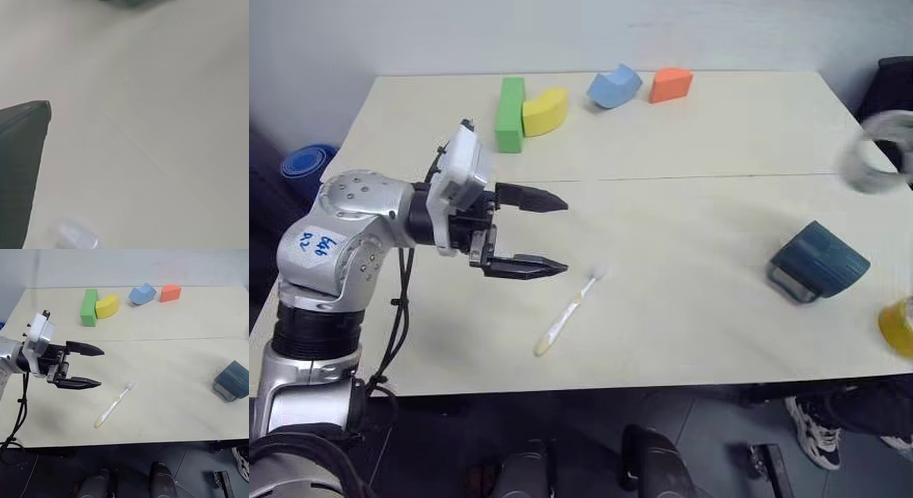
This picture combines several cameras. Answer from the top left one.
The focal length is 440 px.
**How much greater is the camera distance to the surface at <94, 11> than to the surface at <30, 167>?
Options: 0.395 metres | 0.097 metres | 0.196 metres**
0.395 metres

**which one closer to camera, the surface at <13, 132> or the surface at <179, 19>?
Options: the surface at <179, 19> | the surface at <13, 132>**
the surface at <13, 132>

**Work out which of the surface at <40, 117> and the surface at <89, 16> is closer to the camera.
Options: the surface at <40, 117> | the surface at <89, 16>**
the surface at <40, 117>

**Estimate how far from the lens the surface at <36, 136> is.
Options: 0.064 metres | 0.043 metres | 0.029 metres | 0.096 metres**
0.096 metres

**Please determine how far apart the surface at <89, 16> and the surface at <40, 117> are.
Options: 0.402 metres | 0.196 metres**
0.402 metres

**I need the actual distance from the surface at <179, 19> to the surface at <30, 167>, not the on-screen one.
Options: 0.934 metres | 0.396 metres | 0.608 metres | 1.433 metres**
0.396 metres

